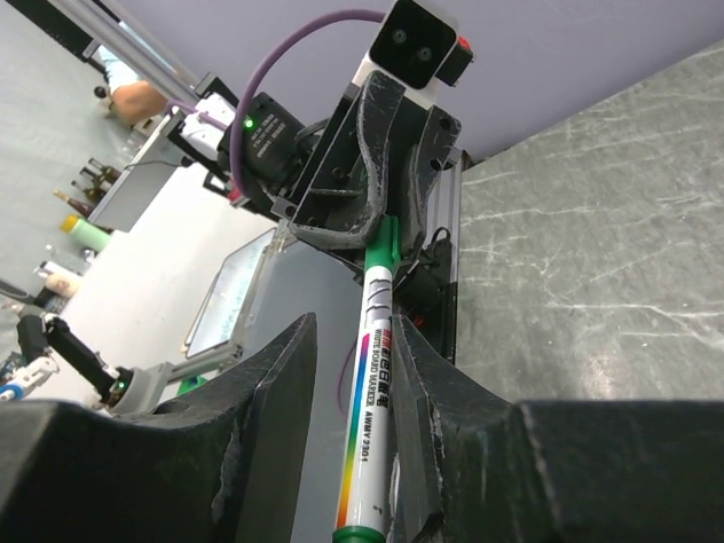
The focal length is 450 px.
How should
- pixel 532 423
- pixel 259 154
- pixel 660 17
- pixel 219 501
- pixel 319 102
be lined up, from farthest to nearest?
pixel 319 102 → pixel 660 17 → pixel 259 154 → pixel 219 501 → pixel 532 423

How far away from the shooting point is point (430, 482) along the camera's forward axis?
0.206ft

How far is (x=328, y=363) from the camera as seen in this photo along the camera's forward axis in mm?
707

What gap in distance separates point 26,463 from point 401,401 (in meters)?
0.082

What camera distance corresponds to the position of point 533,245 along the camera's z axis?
1.834 feet

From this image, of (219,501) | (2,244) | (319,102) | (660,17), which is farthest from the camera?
(2,244)

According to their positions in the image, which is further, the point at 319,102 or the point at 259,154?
the point at 319,102

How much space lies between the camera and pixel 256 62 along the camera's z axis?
0.717m

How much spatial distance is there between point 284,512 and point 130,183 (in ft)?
2.869

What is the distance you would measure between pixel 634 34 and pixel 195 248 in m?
2.558

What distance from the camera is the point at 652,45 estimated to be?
58.5cm

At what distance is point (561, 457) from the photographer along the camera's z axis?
0.031m

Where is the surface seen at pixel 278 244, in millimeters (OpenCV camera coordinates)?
(-204, -67, 1113)

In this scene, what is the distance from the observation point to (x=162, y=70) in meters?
0.718

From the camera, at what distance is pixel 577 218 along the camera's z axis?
53.5 centimetres

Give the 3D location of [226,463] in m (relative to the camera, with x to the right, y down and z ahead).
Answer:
(-0.019, 0.027, 0.064)

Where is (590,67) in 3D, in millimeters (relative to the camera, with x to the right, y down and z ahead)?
(323, -289, 622)

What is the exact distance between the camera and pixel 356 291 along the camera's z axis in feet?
2.510

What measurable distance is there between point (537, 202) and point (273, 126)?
1.341 ft

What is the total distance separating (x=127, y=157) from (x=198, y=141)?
2.687 meters

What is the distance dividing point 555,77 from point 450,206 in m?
0.239

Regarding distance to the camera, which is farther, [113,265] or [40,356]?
[113,265]

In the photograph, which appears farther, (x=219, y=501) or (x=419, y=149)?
(x=419, y=149)
